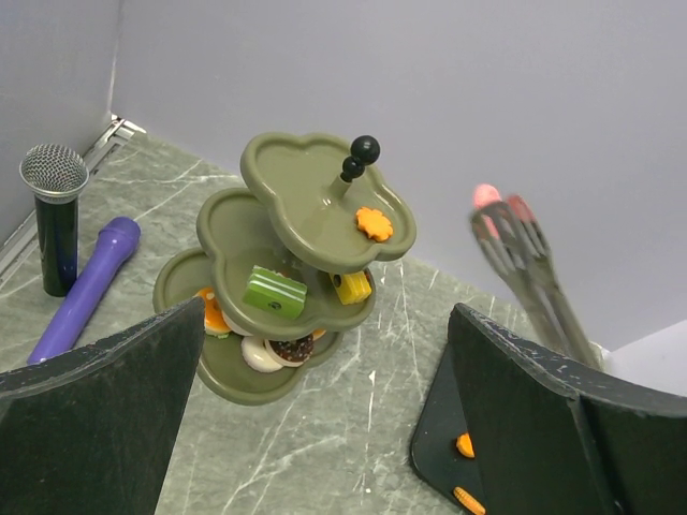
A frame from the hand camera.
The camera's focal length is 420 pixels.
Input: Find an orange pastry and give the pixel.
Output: x=375, y=224
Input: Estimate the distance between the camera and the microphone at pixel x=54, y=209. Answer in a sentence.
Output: That's 39.1 centimetres.
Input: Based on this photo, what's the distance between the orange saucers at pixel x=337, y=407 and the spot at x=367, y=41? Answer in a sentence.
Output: I don't see the orange saucers anywhere in the frame.
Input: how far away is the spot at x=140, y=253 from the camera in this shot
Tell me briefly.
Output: Roughly 59.6 centimetres.
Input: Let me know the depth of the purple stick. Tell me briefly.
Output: Around 50.6 centimetres.
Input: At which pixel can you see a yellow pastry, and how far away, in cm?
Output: x=351, y=285, 52.2 centimetres
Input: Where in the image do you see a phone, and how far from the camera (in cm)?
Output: There isn't a phone in this view.
